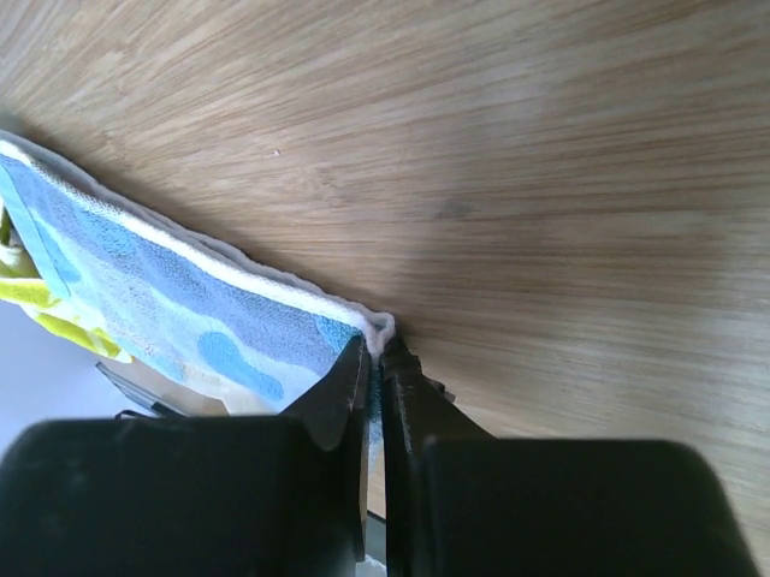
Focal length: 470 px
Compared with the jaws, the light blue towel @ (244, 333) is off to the left.
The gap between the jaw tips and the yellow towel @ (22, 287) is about 370 mm.
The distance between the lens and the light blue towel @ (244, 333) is 195 mm.
